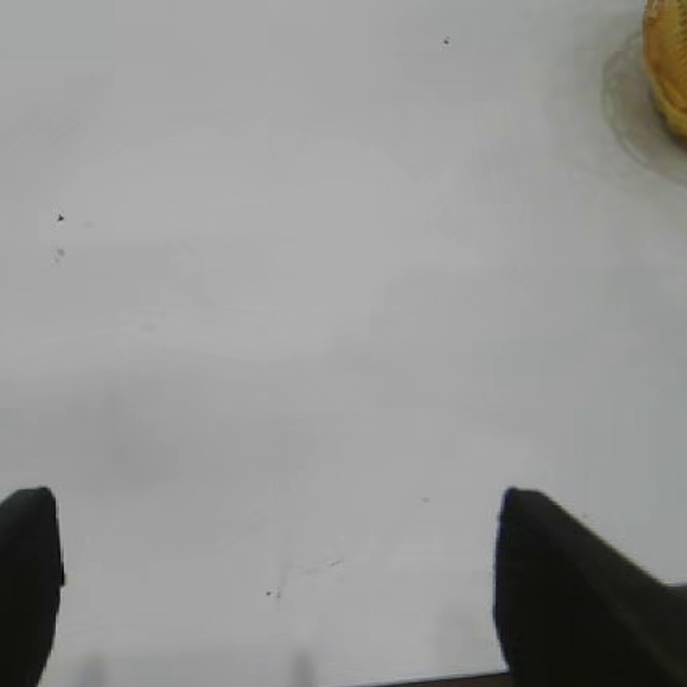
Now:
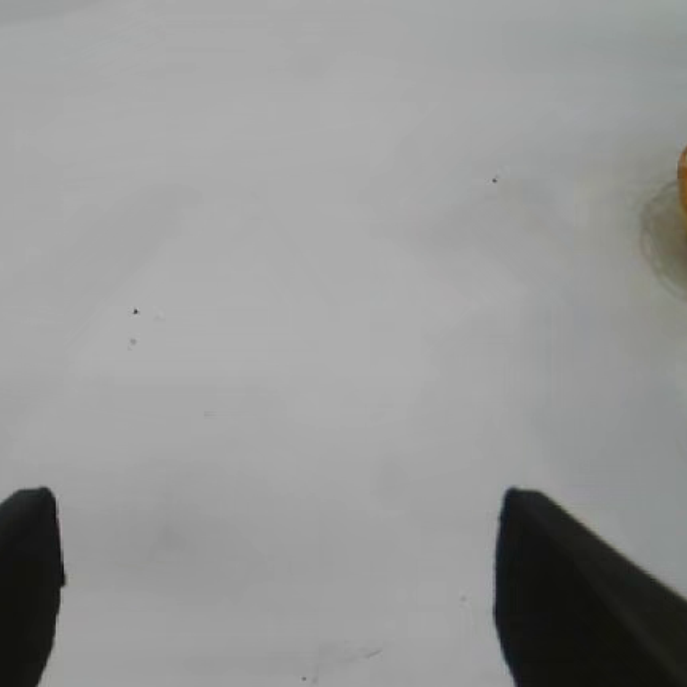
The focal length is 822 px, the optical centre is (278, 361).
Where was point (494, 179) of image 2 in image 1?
[441, 45]
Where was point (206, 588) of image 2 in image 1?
[162, 510]
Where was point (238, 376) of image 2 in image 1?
[179, 281]
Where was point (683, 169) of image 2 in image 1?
[648, 18]
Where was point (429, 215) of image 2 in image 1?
[376, 86]
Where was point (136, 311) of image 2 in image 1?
[61, 218]
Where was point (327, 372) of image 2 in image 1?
[275, 270]
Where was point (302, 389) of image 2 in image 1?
[249, 291]
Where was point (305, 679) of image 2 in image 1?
[270, 593]
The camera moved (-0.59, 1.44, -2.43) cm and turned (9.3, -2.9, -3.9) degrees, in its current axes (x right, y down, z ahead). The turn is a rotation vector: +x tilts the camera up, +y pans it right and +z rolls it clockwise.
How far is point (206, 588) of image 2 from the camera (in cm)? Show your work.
Match in image 1: (162, 510)
Lens distortion: small
With the camera's turn undone = (162, 510) rotated by (-9.3, 2.9, 3.9) degrees = (185, 644)
Disparity in y = 644 − 588 = 56 px
Pixels from centre = 644 − 361 = 283 px
Depth = (focal length × move down − pixels from centre × move ahead) / disparity = (822 × 1.44 − 283 × (-2.43)) / 56 = (1183.68 − (-687.69)) / 56 = 1871.37 / 56 = 33.4 cm
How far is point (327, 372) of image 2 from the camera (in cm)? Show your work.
Match in image 1: (275, 270)
Lens distortion: small
With the camera's turn undone = (275, 270) rotated by (-9.3, 2.9, 3.9) degrees = (318, 405)
Disparity in y = 405 − 372 = 33 px
Pixels from centre = 405 − 361 = 44 px
Depth = (focal length × move down − pixels from centre × move ahead) / disparity = (822 × 1.44 − 44 × (-2.43)) / 33 = (1183.68 − (-106.92)) / 33 = 1290.6 / 33 = 39.1 cm
